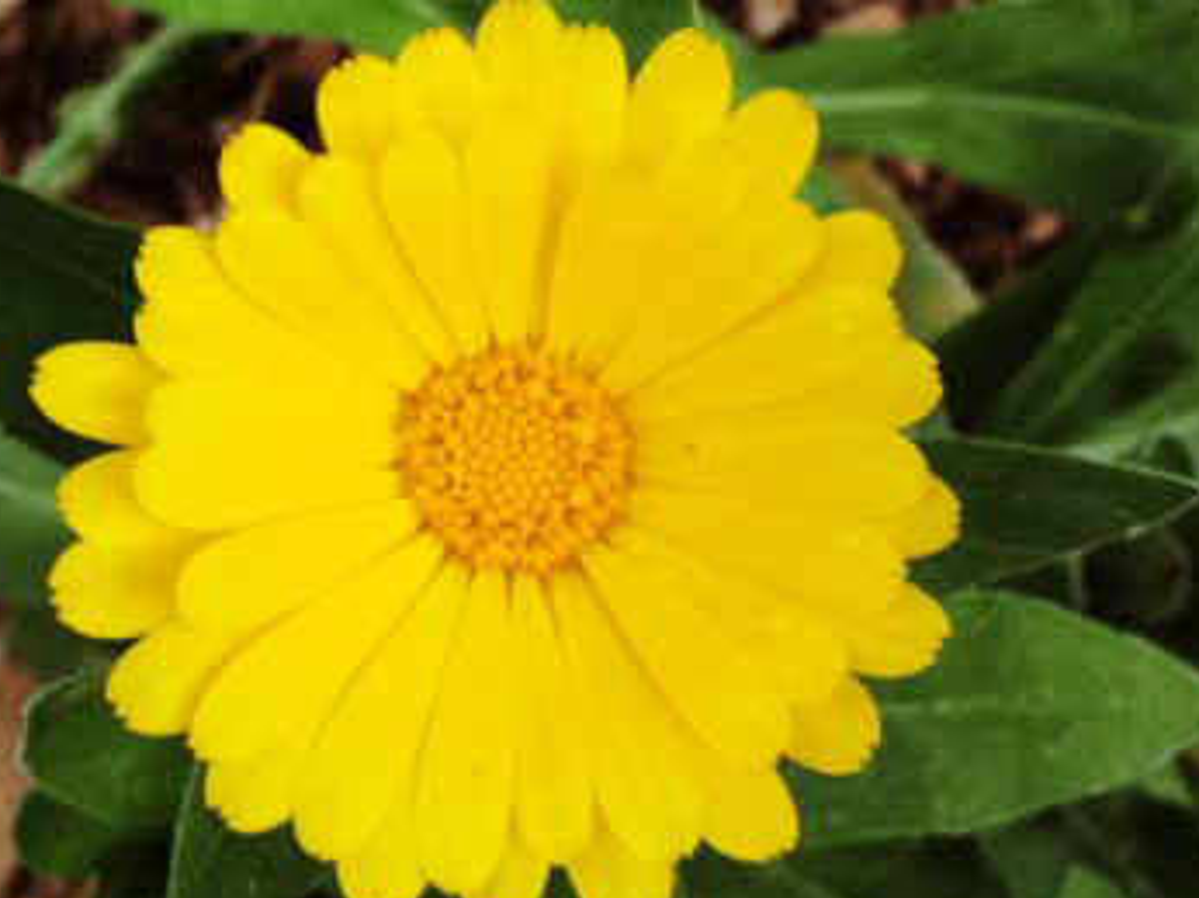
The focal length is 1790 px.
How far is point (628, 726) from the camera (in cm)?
12.2
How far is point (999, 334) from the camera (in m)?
0.175
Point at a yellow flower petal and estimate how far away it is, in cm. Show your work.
Pixel: (469, 747)
Opposite edges: (455, 892), (490, 570)
Span in the image = sqrt((490 - 455)**2 + (892 - 570)**2) = 324 px
True span ~ 2.2 cm
Depth = focal length * true span / span in the image = 1790 * 2.2 / 324 = 12.2 cm
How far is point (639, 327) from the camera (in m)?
0.125
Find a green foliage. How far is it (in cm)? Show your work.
Pixel: (1013, 726)
Opposite edges: (798, 799), (1183, 663)
Span in the image = sqrt((1183 - 798)**2 + (799 - 663)**2) = 408 px
True span ~ 3.3 cm
Depth = focal length * true span / span in the image = 1790 * 3.3 / 408 = 14.5 cm
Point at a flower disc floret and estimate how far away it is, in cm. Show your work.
Pixel: (514, 459)
Opposite edges: (410, 403), (618, 514)
Span in the image = sqrt((618 - 410)**2 + (514 - 403)**2) = 236 px
True span ~ 1.7 cm
Depth = focal length * true span / span in the image = 1790 * 1.7 / 236 = 12.9 cm
